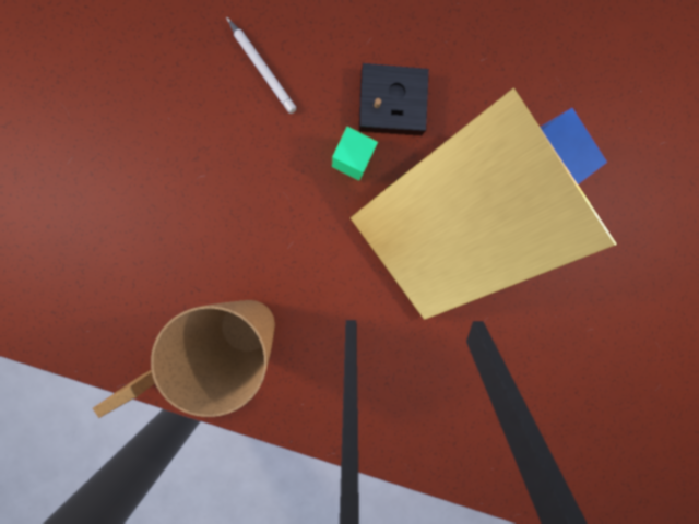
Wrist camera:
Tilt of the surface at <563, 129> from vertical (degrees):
90
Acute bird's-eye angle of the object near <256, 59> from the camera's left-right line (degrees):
54
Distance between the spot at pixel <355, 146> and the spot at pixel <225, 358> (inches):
10
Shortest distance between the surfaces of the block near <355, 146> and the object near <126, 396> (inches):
11
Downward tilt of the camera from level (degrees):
85
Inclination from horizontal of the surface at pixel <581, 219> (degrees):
39
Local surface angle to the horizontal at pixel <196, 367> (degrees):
83
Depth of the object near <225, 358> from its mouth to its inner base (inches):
4
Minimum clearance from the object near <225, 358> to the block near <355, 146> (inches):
7
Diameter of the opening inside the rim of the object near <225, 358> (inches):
3
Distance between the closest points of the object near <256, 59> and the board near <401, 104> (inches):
3
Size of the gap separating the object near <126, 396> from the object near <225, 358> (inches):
2
